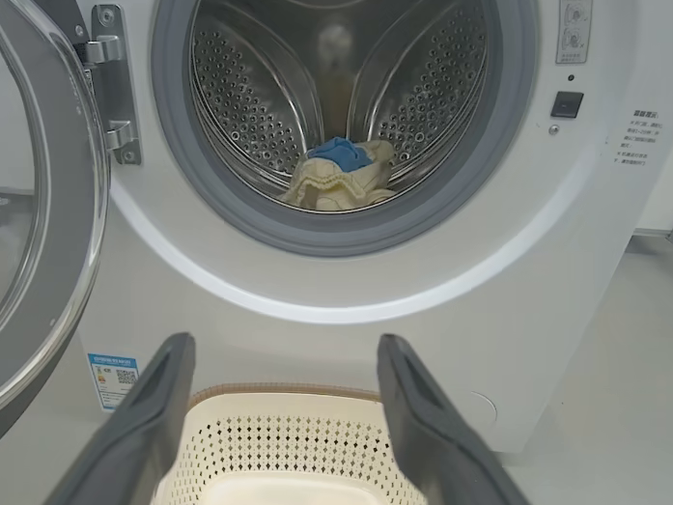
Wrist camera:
Query: Find the distance between the point at column 240, row 184 and the point at column 77, row 13. In centimetres, please. A rough figure will do.
Result: roughly 21 cm
Query: how far away is the point at column 240, row 184 from the camera in this shot
In centimetres, please. A rough figure will do.
Result: roughly 49 cm
Query: Depth reading at the point at column 77, row 13? In centimetres, please. A rough figure will do.
Result: roughly 34 cm
Query: Which one's further back, the point at column 544, row 235 or the point at column 53, row 336?
Result: the point at column 544, row 235
Query: What distance separates the point at column 183, row 261 from the camera? In centimetres, please. A rough figure will do.
Result: roughly 50 cm
